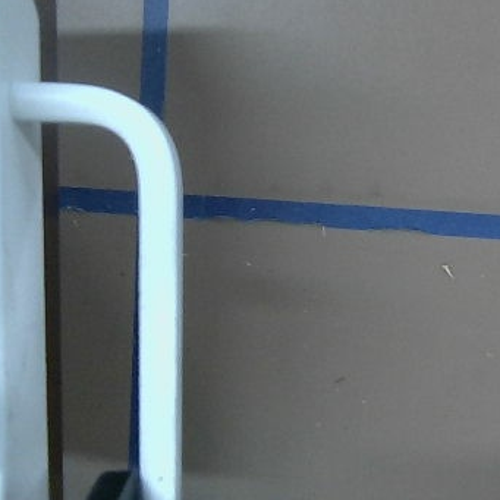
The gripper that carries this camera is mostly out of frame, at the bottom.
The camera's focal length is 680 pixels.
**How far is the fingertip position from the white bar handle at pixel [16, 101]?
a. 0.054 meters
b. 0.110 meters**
b. 0.110 meters

